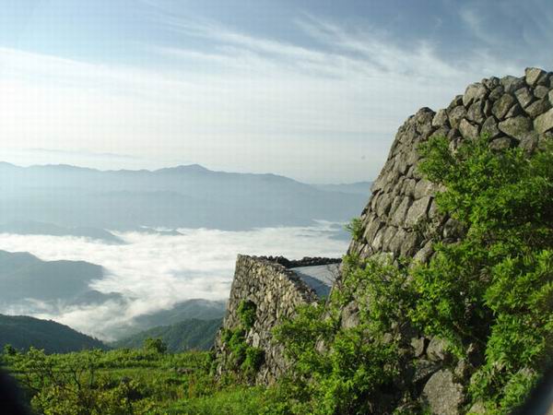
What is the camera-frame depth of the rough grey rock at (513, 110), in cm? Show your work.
Edge pixels: (504, 119), (520, 106)
True size across the view ≈ 34.0 cm
Size in pixels = sqrt((520 - 504)^2 + (119 - 106)^2) = 21 px
Focal length ≈ 470 px
Depth = focal length * true size / size in pixels = 470 * 34.0 / 21 = 761.0 cm
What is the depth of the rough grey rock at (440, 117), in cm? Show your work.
Edge pixels: (444, 109), (436, 127)
True size across the view ≈ 39.0 cm
Size in pixels = sqrt((444 - 436)^2 + (127 - 109)^2) = 20 px
Depth = focal length * true size / size in pixels = 470 * 39.0 / 20 = 916.5 cm
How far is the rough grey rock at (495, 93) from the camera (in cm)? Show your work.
Edge pixels: (488, 98), (503, 89)
True size across the view ≈ 30.7 cm
Size in pixels = sqrt((503 - 488)^2 + (98 - 89)^2) = 17 px
Depth = focal length * true size / size in pixels = 470 * 30.7 / 17 = 848.8 cm
